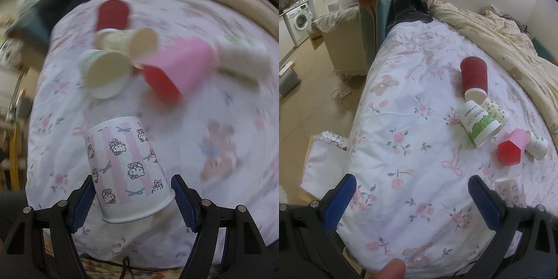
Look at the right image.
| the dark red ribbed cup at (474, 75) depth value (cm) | 29 |
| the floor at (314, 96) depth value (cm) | 79 |
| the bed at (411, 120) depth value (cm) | 26 |
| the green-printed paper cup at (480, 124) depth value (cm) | 23 |
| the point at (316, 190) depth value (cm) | 43 |
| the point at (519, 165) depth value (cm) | 28 |
